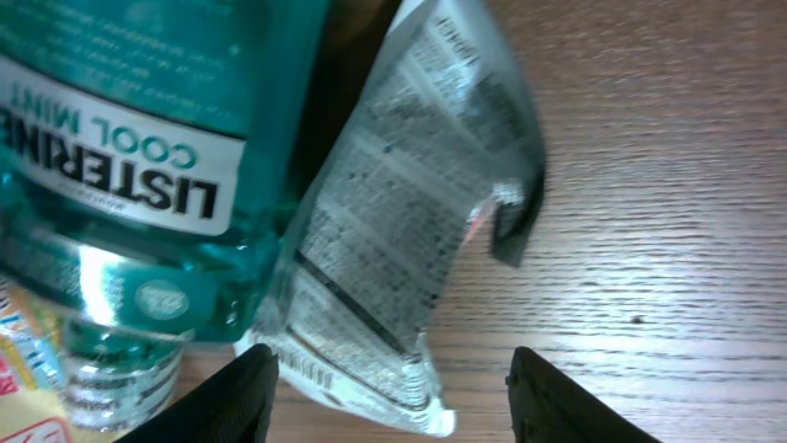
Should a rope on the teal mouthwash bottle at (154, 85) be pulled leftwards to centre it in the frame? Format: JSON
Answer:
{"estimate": "no"}
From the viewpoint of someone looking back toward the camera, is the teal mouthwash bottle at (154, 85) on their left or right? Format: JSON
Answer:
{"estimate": "right"}
